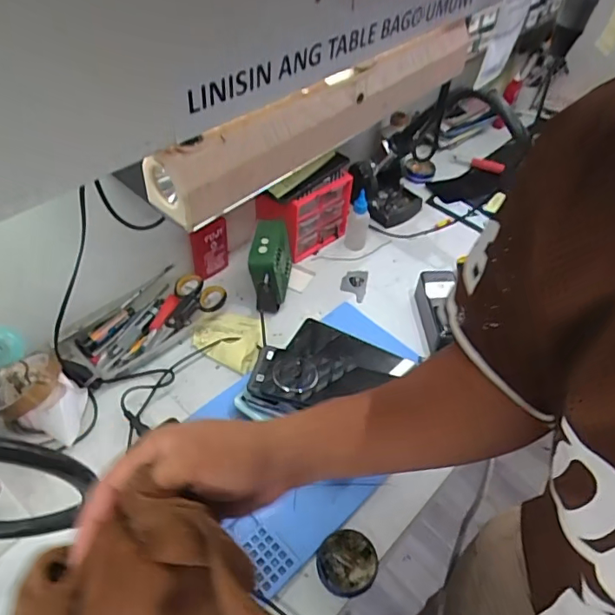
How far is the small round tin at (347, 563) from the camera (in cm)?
52.2
